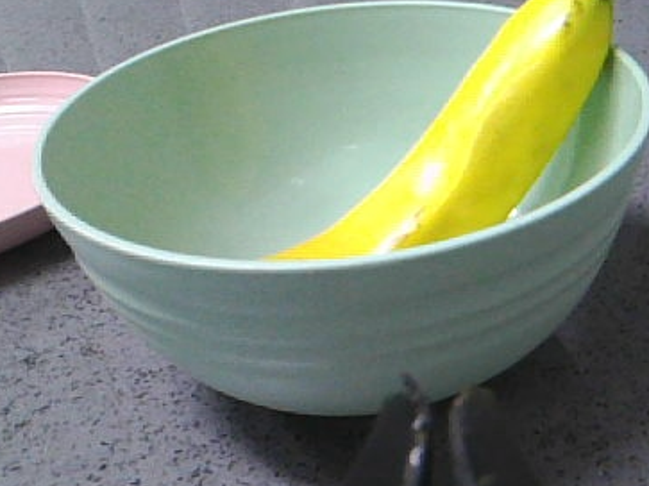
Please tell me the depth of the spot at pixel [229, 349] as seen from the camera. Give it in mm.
approximately 230 millimetres
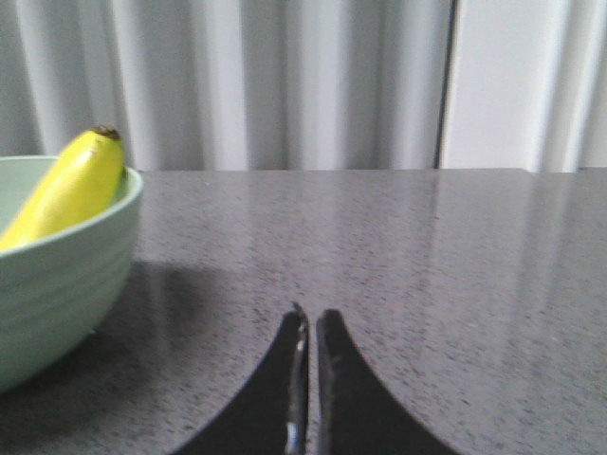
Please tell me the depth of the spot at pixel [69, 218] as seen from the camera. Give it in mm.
approximately 267 millimetres
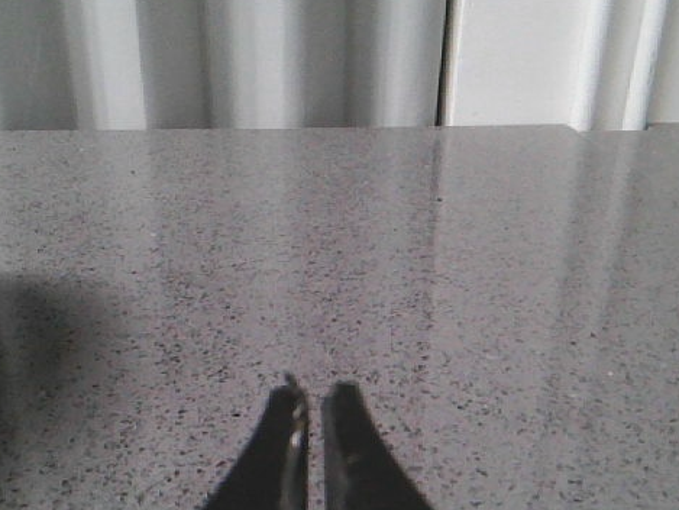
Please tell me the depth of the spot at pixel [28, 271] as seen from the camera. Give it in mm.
approximately 366 millimetres
